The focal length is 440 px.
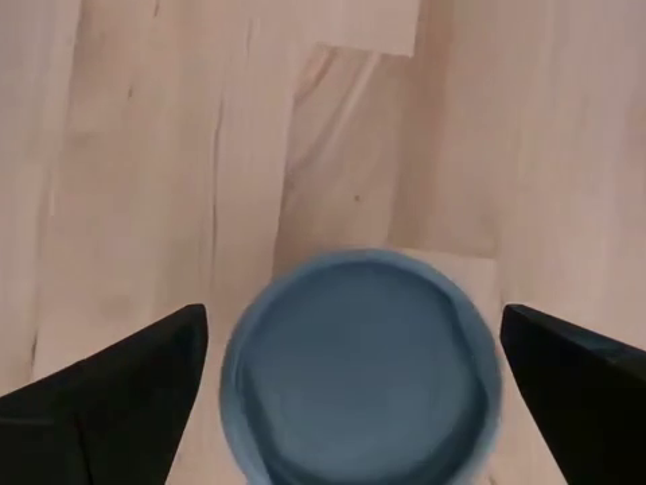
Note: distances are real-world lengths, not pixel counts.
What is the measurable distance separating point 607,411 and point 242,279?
129 mm

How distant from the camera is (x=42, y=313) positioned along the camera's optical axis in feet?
0.555

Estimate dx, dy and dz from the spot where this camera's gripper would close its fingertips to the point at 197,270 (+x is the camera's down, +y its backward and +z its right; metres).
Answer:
(-0.008, -0.064, -0.060)

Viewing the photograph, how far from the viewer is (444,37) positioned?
0.583 feet

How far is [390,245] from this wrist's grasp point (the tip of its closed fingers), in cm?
7.3

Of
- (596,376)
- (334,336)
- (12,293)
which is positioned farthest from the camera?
(12,293)

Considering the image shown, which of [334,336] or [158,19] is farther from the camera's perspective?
[158,19]

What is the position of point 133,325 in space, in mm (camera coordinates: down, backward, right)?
(33, -171, -75)

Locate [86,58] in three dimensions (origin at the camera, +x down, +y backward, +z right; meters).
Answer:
(-0.072, -0.170, -0.093)

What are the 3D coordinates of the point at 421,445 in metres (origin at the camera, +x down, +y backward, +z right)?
(0.048, -0.103, 0.023)

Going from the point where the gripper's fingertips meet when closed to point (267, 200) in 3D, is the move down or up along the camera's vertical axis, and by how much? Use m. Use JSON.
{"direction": "up", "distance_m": 0.036}

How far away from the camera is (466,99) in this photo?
0.178m

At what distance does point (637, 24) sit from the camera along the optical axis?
182 mm

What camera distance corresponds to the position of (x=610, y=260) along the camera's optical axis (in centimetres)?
18.2

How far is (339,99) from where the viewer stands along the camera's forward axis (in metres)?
0.176

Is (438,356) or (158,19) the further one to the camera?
(158,19)

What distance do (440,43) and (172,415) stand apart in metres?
0.167

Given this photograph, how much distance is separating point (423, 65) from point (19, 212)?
0.171 metres

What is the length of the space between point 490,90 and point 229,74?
10.6 cm

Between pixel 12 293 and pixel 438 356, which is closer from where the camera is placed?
pixel 438 356

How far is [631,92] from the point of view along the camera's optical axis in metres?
0.182

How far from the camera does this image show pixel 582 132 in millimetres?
181

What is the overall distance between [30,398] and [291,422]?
5.7 centimetres

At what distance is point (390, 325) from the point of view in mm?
102

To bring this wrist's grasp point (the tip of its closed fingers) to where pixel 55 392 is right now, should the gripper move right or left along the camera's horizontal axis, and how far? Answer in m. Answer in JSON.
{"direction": "left", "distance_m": 0.048}

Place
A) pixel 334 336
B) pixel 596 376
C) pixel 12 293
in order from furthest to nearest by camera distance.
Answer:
pixel 12 293, pixel 334 336, pixel 596 376

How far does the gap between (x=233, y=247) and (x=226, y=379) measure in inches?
3.36
